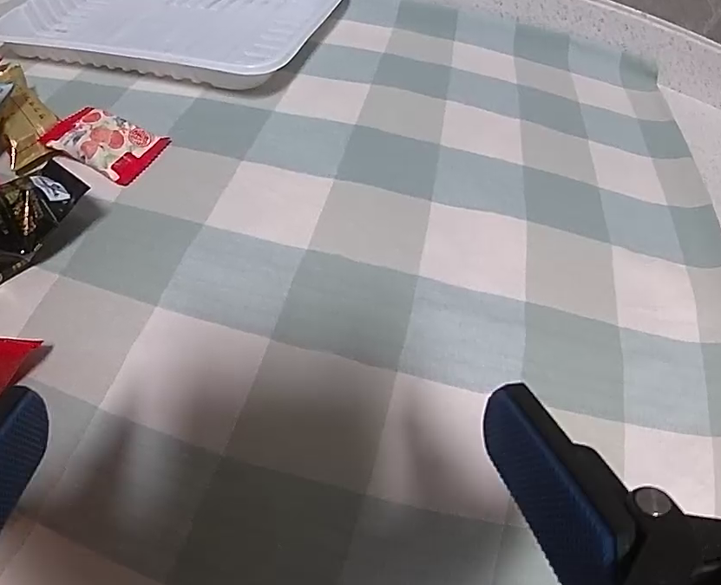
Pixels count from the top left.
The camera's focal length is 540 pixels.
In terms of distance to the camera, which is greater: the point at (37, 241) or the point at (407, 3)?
The point at (407, 3)

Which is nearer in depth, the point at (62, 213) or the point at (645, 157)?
The point at (62, 213)

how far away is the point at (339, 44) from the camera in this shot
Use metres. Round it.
0.39 m

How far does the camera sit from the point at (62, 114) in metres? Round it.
0.30 m

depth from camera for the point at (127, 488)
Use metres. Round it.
0.17 m

